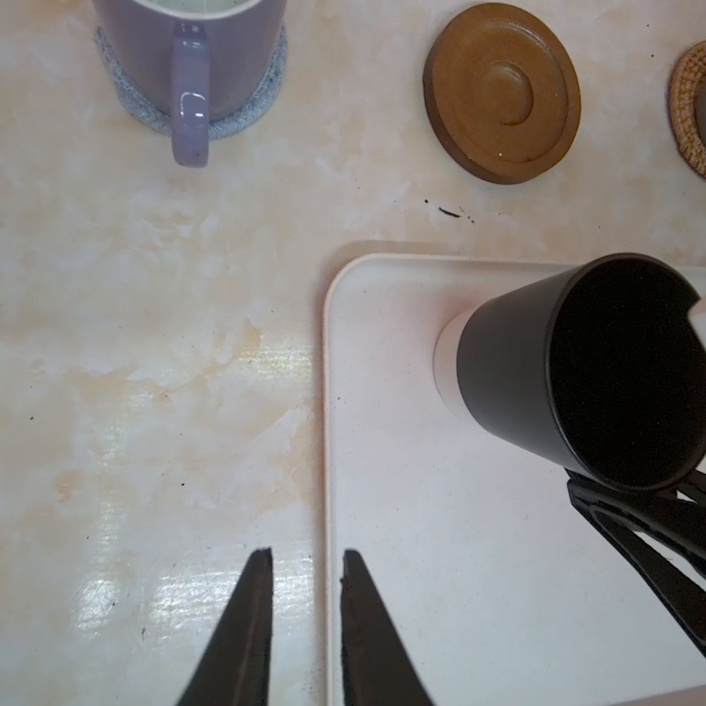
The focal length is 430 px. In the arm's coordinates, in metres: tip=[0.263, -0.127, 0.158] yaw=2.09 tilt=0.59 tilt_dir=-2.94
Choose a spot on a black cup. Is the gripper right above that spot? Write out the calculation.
Black cup: at (536, 381)
Going straight down, the gripper lands at: (247, 448)
Gap right in the image ≈ 0.105 m
Gap up in the image ≈ 0.036 m
Image right, in the arm's axes = (cos(yaw), sin(yaw)) = (cos(2.09), sin(2.09)) = (-0.496, 0.868)
Image up, in the arm's axes = (-sin(yaw), cos(yaw)) = (-0.868, -0.496)
Move = gap right × image right + gap up × image up = 0.105 × (-0.496, 0.868) + 0.036 × (-0.868, -0.496) = (-0.083, 0.073) m
New position = tip + move = (0.263, -0.127) + (-0.083, 0.073) = (0.180, -0.054) m
Distance to move = √((-0.083)² + 0.073²) = 0.111 m
Lined up (within 0.02 m)? 0.111 ≥ 0.02, so no
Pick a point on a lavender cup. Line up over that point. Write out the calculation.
Lavender cup: at (171, 15)
Going straight down, the gripper lands at: (247, 448)
Gap right in the image ≈ -0.036 m
Gap up in the image ≈ 0.163 m
Image right, in the arm's axes = (cos(yaw), sin(yaw)) = (cos(2.09), sin(2.09)) = (-0.496, 0.868)
Image up, in the arm's axes = (-sin(yaw), cos(yaw)) = (-0.868, -0.496)
Move = gap right × image right + gap up × image up = -0.036 × (-0.496, 0.868) + 0.163 × (-0.868, -0.496) = (-0.124, -0.112) m
New position = tip + move = (0.263, -0.127) + (-0.124, -0.112) = (0.139, -0.239) m
Distance to move = √((-0.124)² + (-0.112)²) = 0.167 m
Already lined up (within 0.02 m)? 0.167 ≥ 0.02, so no
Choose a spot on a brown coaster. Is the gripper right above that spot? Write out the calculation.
Brown coaster: at (502, 91)
Going straight down, the gripper lands at: (247, 448)
Gap right in the image ≈ 0.164 m
Gap up in the image ≈ 0.209 m
Image right, in the arm's axes = (cos(yaw), sin(yaw)) = (cos(2.09), sin(2.09)) = (-0.496, 0.868)
Image up, in the arm's axes = (-sin(yaw), cos(yaw)) = (-0.868, -0.496)
Move = gap right × image right + gap up × image up = 0.164 × (-0.496, 0.868) + 0.209 × (-0.868, -0.496) = (-0.263, 0.039) m
New position = tip + move = (0.263, -0.127) + (-0.263, 0.039) = (0.000, -0.088) m
Distance to move = √((-0.263)² + 0.039²) = 0.266 m
Lined up (within 0.02 m)? 0.266 ≥ 0.02, so no
